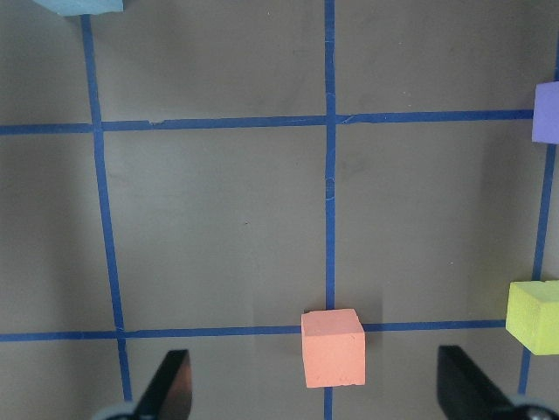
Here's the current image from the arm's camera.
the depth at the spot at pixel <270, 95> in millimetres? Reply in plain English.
417mm or so.

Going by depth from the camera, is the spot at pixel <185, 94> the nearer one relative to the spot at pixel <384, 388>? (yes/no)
yes

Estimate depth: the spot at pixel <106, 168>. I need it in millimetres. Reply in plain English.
About 432mm from the camera.

